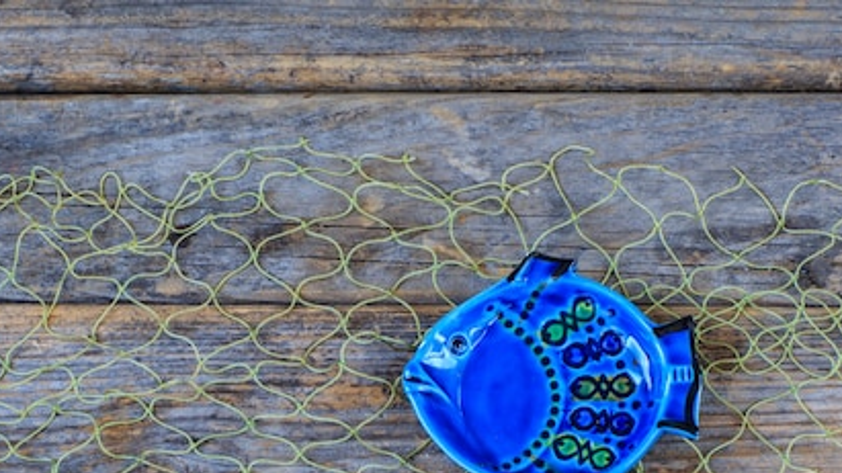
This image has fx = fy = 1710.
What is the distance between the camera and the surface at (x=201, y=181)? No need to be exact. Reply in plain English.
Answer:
It's roughly 81 cm from the lens.
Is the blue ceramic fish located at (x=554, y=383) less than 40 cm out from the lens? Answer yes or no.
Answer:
no
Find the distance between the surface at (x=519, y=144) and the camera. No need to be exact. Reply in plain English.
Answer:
I'd estimate 80 cm.
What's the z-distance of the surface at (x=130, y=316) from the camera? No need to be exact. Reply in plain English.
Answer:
The camera is 80 cm from the surface at (x=130, y=316).
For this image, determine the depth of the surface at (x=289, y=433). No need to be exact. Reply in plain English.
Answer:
I'd estimate 80 cm.
